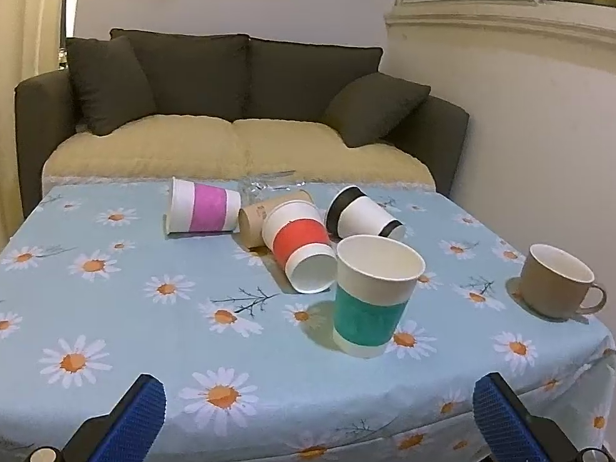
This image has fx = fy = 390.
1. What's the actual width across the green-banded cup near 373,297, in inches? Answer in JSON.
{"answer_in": 2.4}
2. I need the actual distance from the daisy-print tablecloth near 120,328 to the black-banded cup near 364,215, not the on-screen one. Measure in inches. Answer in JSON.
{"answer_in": 12.7}
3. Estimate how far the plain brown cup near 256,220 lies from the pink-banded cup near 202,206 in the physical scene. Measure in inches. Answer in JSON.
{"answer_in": 2.9}
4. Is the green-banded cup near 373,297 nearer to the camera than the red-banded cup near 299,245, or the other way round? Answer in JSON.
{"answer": "green-banded cup"}
